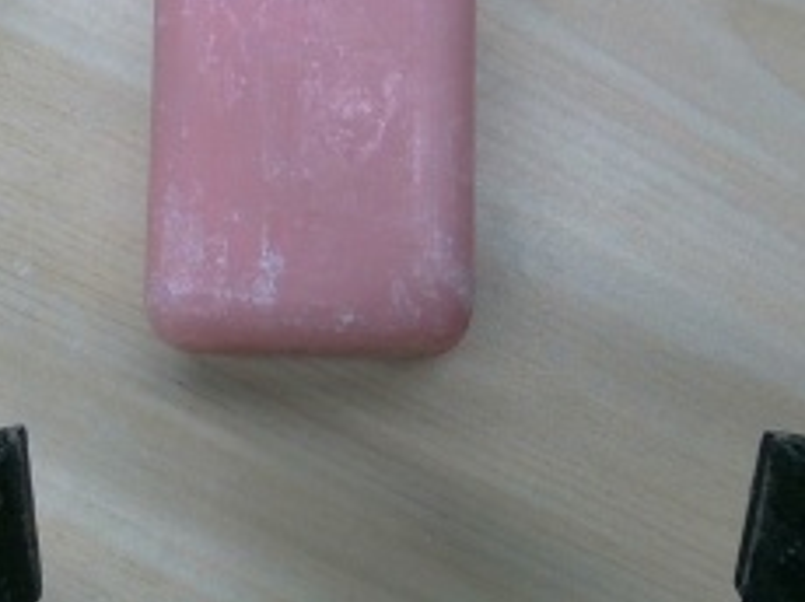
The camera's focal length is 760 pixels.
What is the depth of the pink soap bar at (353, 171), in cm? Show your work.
True span ≈ 4.9 cm
Opposite edges: (152, 171), (470, 171)
Span in pixels = 470 - 152 = 318 px
Depth = focal length × true span / span in pixels = 760 × 4.9 / 318 = 11.7 cm
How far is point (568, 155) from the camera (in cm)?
14.7
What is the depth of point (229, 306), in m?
0.117
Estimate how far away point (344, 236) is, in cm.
11.5
